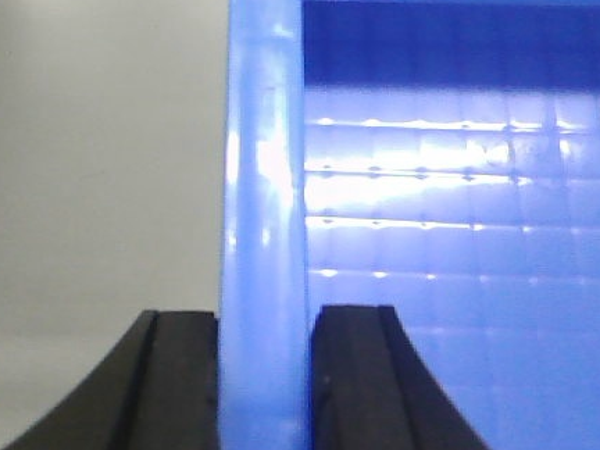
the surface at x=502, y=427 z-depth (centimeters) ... 26.8
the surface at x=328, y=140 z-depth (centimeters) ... 29.8
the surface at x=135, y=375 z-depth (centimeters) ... 9.2
